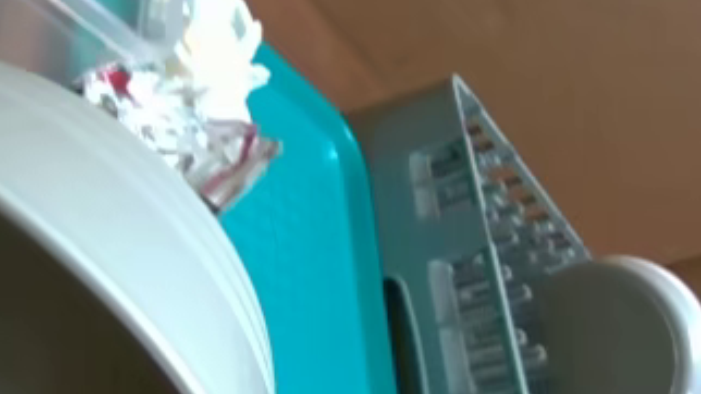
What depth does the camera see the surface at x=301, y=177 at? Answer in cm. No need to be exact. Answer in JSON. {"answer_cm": 51}
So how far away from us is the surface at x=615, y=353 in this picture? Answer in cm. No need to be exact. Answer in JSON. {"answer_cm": 60}
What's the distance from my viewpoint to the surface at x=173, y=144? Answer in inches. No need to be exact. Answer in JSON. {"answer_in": 12}
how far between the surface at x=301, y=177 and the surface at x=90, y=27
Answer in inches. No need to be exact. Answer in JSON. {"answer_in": 12}
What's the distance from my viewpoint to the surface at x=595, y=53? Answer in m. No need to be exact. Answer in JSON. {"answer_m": 0.77}
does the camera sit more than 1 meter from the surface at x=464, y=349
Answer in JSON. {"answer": false}
